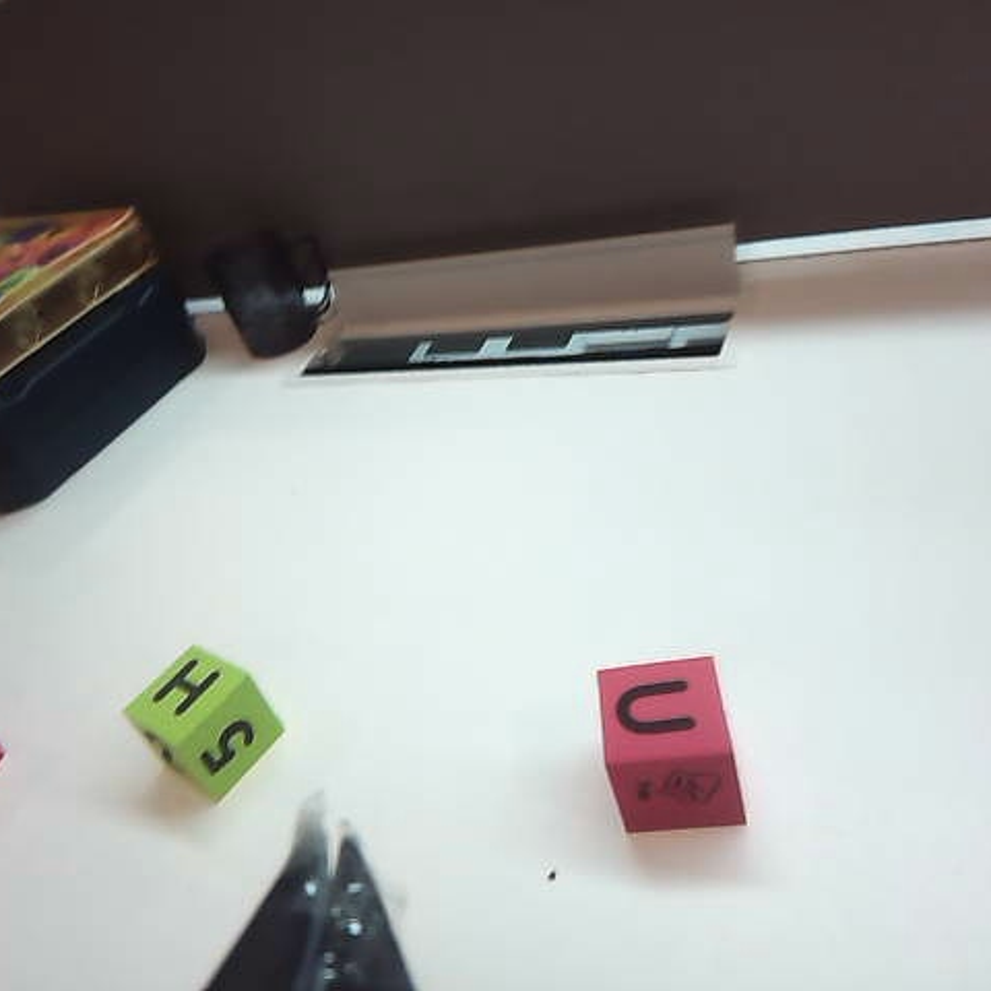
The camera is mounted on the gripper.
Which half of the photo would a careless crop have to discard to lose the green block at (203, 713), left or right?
left
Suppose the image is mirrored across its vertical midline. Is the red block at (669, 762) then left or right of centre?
left
